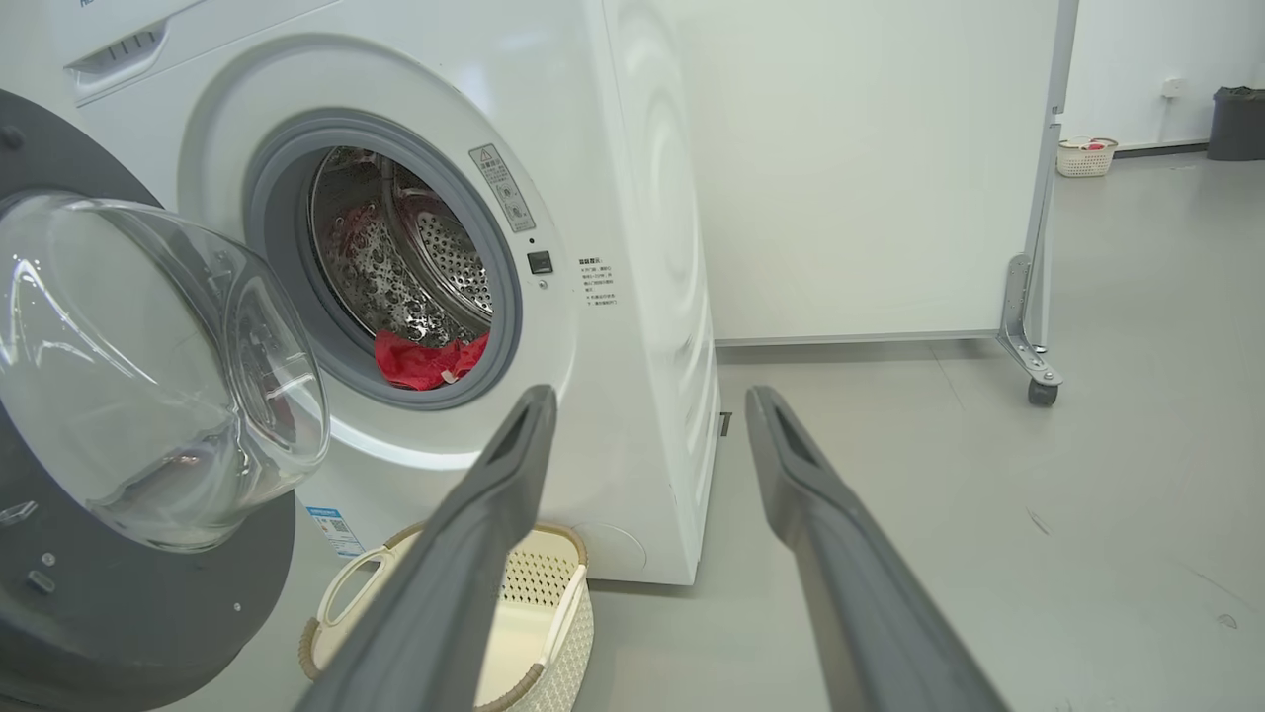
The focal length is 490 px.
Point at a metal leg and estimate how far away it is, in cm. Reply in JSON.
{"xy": [1043, 389], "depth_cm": 80.1}
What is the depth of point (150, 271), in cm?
33.7
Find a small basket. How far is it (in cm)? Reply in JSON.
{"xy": [520, 641], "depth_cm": 61.5}
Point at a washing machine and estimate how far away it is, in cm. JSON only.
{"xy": [432, 149], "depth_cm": 42.1}
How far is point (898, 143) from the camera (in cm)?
79.5
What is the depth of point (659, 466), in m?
0.526
